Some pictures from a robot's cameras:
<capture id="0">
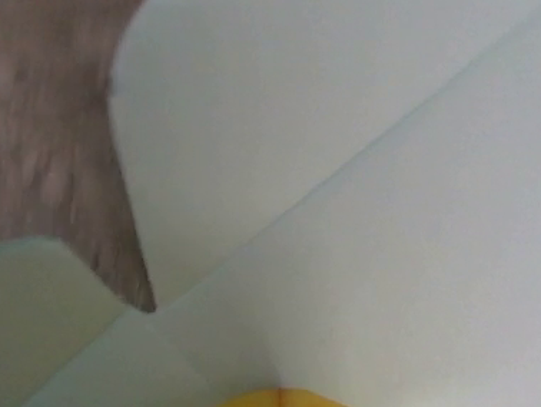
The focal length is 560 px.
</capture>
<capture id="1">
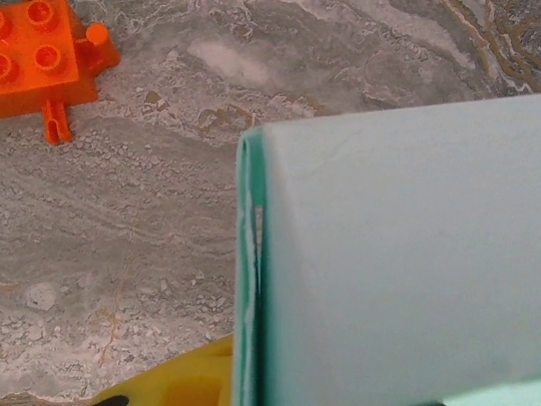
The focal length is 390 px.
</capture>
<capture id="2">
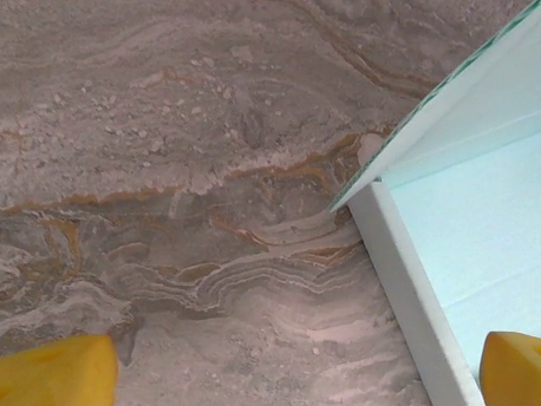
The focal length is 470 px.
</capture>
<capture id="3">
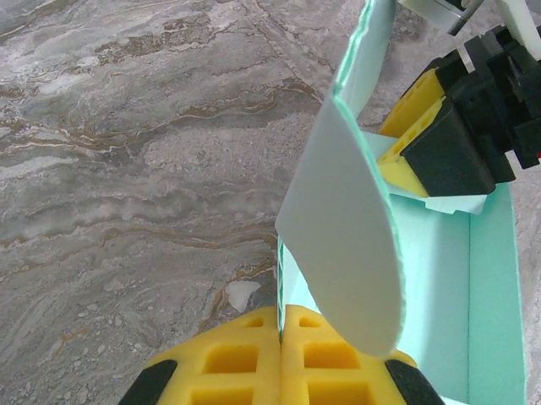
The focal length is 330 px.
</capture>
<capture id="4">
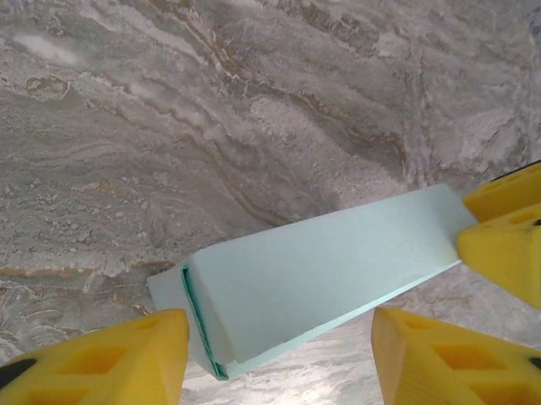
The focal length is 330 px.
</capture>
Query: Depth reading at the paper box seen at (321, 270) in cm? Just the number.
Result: 12.6
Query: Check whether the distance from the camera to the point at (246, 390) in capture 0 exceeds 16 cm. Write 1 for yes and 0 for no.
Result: 0
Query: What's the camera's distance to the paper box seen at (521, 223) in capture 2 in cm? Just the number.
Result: 20.8
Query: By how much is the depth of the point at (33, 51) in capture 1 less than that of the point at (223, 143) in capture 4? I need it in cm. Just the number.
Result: 11.2
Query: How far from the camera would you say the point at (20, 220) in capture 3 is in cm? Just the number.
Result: 20.5
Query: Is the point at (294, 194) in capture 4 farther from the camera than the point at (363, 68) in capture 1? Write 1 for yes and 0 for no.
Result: 1
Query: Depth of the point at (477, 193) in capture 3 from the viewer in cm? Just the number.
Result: 19.4
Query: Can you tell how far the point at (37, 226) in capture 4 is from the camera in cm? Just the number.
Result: 18.1
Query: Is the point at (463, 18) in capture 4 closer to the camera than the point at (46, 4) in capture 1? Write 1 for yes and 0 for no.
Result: 0
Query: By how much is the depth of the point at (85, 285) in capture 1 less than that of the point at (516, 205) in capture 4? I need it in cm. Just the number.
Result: 3.8
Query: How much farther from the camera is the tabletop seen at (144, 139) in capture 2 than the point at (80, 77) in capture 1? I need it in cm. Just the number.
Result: 6.3
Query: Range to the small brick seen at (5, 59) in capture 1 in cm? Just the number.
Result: 12.9
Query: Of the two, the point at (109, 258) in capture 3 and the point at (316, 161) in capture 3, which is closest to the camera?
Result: point at (316, 161) in capture 3
